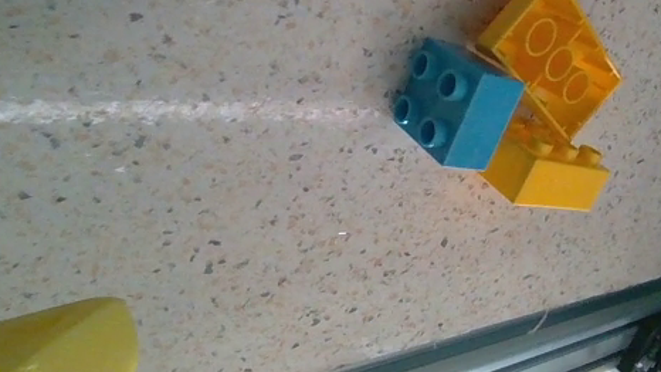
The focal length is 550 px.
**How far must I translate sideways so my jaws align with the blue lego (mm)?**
right 15 millimetres

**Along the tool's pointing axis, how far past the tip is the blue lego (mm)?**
approx. 85 millimetres

